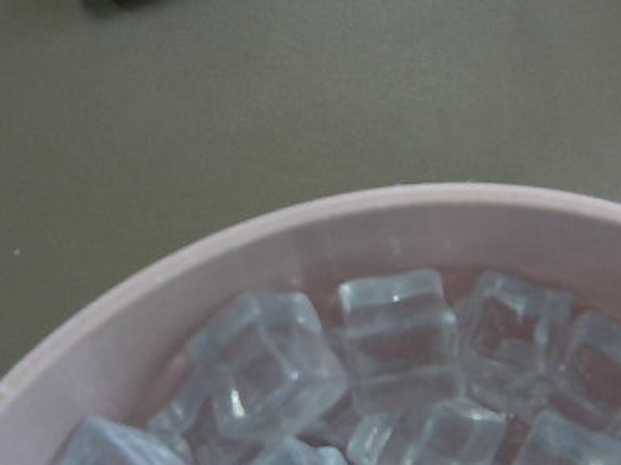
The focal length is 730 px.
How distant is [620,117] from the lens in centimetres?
22.5

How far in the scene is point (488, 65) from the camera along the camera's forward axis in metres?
0.228

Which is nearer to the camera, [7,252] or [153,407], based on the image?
[153,407]

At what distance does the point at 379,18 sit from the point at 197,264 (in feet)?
0.445

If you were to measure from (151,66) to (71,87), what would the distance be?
0.025 m

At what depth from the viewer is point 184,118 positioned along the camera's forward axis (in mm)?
225

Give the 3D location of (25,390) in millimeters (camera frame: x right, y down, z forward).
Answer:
(-44, 25, 115)

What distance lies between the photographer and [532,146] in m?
0.223

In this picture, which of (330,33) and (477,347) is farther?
(330,33)

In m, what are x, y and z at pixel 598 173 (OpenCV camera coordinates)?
(0.089, -0.018, 0.222)

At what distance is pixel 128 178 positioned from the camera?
0.222m

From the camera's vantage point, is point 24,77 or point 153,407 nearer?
point 153,407

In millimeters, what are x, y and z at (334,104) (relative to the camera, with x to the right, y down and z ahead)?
(7, -39, 226)

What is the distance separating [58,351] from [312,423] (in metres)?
0.055

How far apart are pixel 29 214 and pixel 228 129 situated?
64mm

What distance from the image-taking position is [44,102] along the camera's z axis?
0.741 ft

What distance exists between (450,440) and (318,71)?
124mm

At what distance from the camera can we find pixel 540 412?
0.500 ft

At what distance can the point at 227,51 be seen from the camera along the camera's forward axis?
0.229 metres

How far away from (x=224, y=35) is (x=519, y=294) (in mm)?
129

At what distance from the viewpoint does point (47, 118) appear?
8.86 inches
